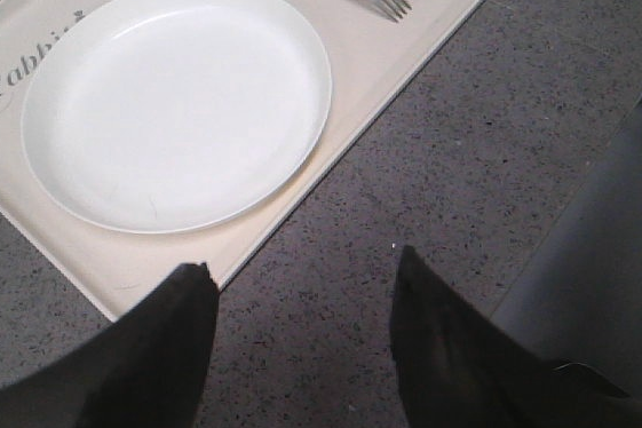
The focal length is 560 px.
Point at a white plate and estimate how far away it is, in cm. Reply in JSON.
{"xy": [177, 107], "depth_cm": 34.9}
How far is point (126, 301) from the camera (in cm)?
29.1
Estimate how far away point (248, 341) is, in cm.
27.9
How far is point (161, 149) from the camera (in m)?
0.334
